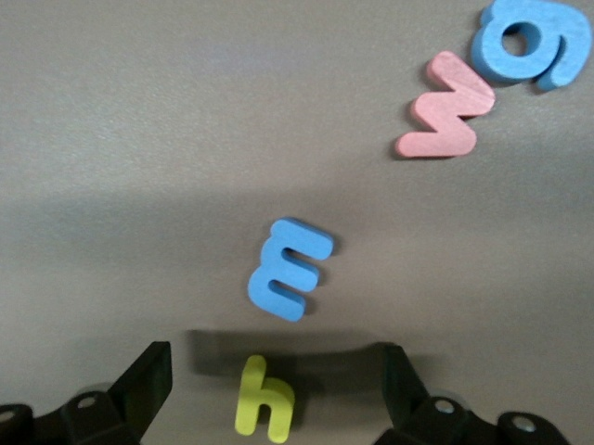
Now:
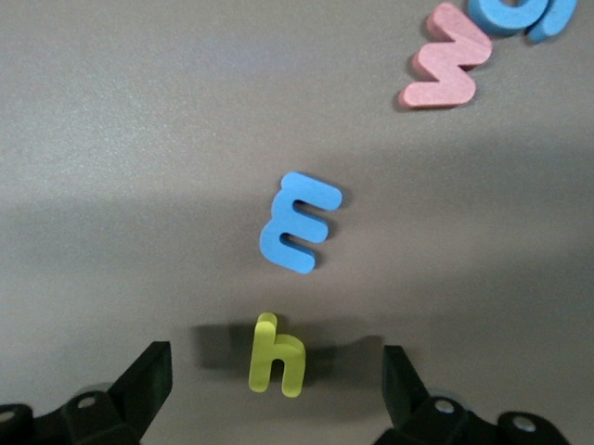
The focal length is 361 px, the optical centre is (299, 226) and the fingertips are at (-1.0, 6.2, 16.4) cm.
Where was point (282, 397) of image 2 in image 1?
[268, 442]
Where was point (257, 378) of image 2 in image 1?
[243, 421]
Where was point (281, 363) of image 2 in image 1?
[268, 409]
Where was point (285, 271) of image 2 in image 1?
[273, 317]
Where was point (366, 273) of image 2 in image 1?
[358, 317]
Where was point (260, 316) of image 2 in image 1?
[248, 358]
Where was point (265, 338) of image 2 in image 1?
[253, 382]
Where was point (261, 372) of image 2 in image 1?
[247, 415]
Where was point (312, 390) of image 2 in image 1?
[301, 430]
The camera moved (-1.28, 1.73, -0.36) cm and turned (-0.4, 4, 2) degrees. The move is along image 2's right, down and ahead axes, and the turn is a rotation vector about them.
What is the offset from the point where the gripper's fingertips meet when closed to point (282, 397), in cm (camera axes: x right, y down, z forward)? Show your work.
Same point in image 1: (268, 442)
Lens distortion: small
Corrected for the turn = (268, 442) rotated by (0.4, -4, -2) degrees = (250, 442)
Parallax in y = 442 - 397 = 45 px
Pixels from centre = 442 - 226 = 216 px
Depth = (focal length · move down - pixels from centre · move ahead) / parallax = (361 · 1.73 - 216 · (-0.36)) / 45 = (624.53 - (-77.76)) / 45 = 702.29 / 45 = 15.6 cm
Right of the camera = (x - centre x) · depth / focal length = (282 - 299) · 15.6 / 361 = -0.7 cm
Down from the camera = (y - centre y) · depth / focal length = (397 - 226) · 15.6 / 361 = 7.4 cm
From the fingertips = (right, down, depth) - fingertips = (-0.7, 7.4, 15.6) - (-1.0, 6.2, 16.4) = (0.3, 1.2, -0.8) cm
Between the fingers? maybe
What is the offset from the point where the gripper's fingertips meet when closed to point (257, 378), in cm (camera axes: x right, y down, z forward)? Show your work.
Same point in image 1: (243, 421)
Lens distortion: small
Corrected for the turn = (243, 421) rotated by (0.4, -4, -2) degrees = (224, 423)
Parallax in y = 423 - 378 = 45 px
Pixels from centre = 423 - 226 = 197 px
Depth = (focal length · move down - pixels from centre · move ahead) / parallax = (361 · 1.73 - 197 · (-0.36)) / 45 = (624.53 - (-70.92)) / 45 = 695.45 / 45 = 15.5 cm
Right of the camera = (x - centre x) · depth / focal length = (257 - 299) · 15.5 / 361 = -1.8 cm
Down from the camera = (y - centre y) · depth / focal length = (378 - 226) · 15.5 / 361 = 6.5 cm
From the fingertips = (right, down, depth) - fingertips = (-1.8, 6.5, 15.5) - (-1.0, 6.2, 16.4) = (-0.8, 0.3, -0.9) cm
Between the fingers? yes
